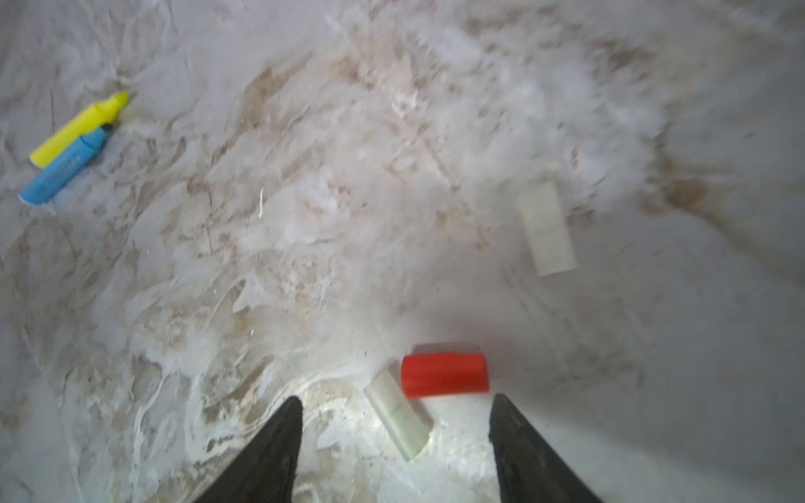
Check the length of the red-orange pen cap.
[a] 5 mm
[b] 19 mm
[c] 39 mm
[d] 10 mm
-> [c] 39 mm
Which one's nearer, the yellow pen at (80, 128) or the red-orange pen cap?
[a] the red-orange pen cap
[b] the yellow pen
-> [a] the red-orange pen cap
